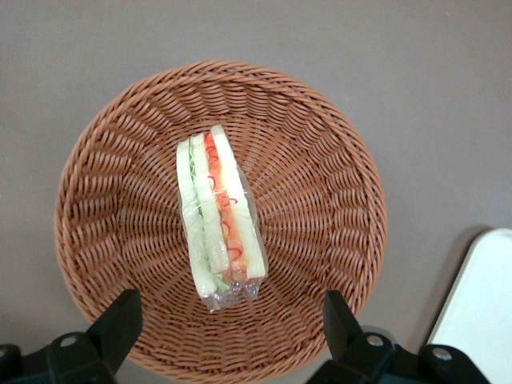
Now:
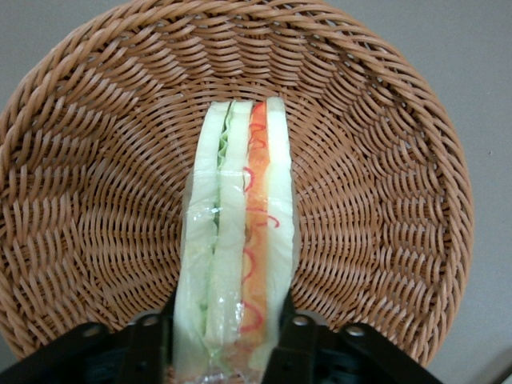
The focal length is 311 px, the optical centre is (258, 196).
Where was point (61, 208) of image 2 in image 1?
[108, 247]
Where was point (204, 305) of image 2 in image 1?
[207, 257]
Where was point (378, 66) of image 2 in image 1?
[267, 85]
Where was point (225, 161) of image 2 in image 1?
[196, 177]
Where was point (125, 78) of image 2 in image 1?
[119, 149]
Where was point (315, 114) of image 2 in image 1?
[249, 124]
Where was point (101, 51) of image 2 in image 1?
[100, 140]
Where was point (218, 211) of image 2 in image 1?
[199, 206]
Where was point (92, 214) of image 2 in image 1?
[128, 244]
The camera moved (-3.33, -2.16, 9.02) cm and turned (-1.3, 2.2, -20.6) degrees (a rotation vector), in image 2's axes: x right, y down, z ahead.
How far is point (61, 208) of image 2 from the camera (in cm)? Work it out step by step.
In image 1: (108, 247)
Lens distortion: small
Without the rotation = (108, 247) rotated by (1.3, -2.2, 20.6) degrees = (86, 182)
Disparity in y = 182 - 208 = -26 px
Pixels from centre = 182 - 196 = -14 px
Depth = (focal length * move down - pixels from centre * move ahead) / disparity = (311 * (-2.16) - (-14) * 9.02) / (-26) = (-671.76 - (-126.28)) / (-26) = -545.48 / (-26) = 21.0 cm
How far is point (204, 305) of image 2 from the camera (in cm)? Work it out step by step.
In image 1: (207, 257)
Lens distortion: small
Without the rotation = (207, 257) rotated by (1.3, -2.2, 20.6) degrees = (178, 226)
Disparity in y = 226 - 305 = -79 px
Pixels from centre = 226 - 196 = 30 px
Depth = (focal length * move down - pixels from centre * move ahead) / disparity = (311 * (-2.16) - 30 * 9.02) / (-79) = (-671.76 - 270.6) / (-79) = -942.36 / (-79) = 11.9 cm
